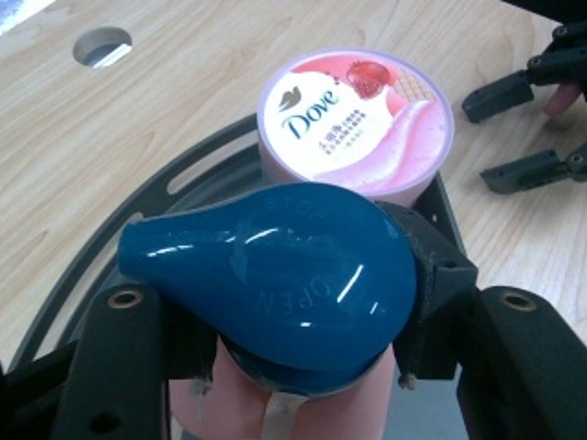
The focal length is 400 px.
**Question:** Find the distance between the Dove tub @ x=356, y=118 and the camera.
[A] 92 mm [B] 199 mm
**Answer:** [B] 199 mm

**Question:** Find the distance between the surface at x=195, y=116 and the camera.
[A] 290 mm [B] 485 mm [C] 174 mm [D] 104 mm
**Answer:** [A] 290 mm

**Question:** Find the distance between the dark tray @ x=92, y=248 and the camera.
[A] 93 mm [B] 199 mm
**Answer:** [B] 199 mm

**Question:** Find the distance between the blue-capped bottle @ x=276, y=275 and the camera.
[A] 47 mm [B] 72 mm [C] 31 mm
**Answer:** [B] 72 mm

